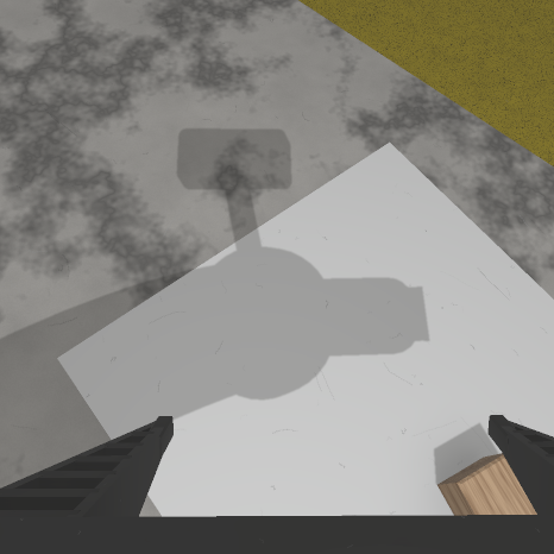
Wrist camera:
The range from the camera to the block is 257 mm.
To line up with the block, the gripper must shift right.
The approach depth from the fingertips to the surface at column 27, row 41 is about 273 mm.
